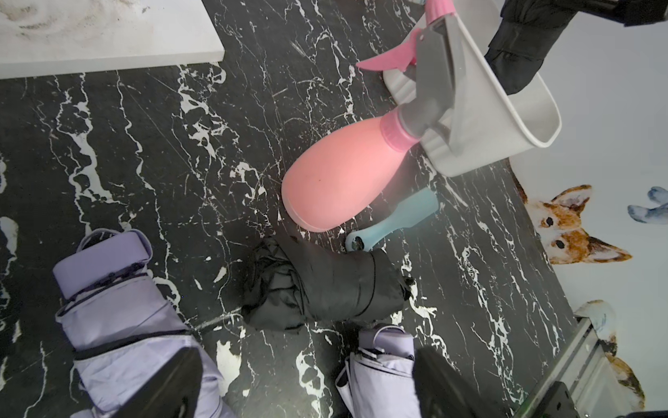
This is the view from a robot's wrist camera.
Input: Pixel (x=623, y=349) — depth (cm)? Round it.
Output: 58 cm
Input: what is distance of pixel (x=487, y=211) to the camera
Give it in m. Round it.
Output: 0.52 m
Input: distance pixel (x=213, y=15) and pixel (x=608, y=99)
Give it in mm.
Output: 667 mm
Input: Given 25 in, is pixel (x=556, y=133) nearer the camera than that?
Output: yes
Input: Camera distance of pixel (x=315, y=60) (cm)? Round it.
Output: 39 cm
